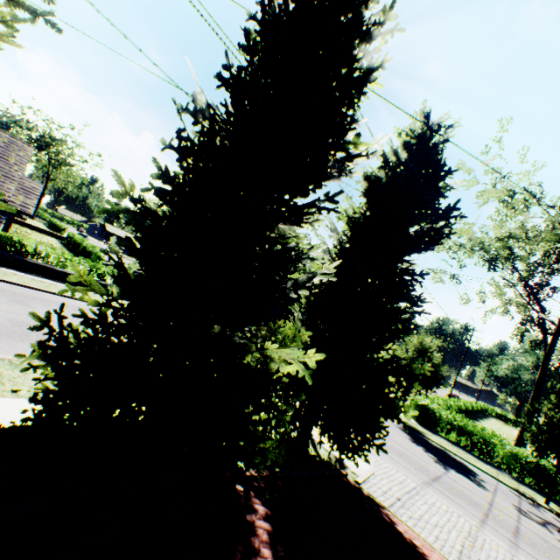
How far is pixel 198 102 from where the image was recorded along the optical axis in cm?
495

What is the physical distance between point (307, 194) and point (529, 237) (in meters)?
24.2

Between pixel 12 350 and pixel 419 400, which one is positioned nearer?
pixel 12 350

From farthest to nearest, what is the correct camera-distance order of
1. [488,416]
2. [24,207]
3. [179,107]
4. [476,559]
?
1. [488,416]
2. [24,207]
3. [476,559]
4. [179,107]

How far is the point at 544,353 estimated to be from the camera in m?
20.6

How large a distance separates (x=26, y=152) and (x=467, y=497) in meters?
33.2

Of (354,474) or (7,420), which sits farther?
(354,474)

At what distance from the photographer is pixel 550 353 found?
20.3m

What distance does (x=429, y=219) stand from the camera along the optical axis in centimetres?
902

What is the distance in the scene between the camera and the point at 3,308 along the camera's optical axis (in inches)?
413

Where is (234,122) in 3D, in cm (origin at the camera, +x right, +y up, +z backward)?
(-77, 266, -471)

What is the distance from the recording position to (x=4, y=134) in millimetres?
20078

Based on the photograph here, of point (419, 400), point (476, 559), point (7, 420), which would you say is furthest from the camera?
point (419, 400)

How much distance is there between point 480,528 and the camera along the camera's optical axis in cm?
927

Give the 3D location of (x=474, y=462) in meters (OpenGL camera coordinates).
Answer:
(11.71, -10.97, -16.84)

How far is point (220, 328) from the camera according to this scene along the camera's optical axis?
6199 millimetres

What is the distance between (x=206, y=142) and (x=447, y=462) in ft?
61.6

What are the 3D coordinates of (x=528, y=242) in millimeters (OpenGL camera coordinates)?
(17553, 2631, -19812)

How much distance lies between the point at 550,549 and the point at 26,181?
109 feet

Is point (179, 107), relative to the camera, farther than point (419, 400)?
No

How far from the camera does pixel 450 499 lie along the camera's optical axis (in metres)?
10.5

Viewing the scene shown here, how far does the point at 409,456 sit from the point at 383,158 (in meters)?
13.3

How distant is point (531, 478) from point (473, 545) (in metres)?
14.0
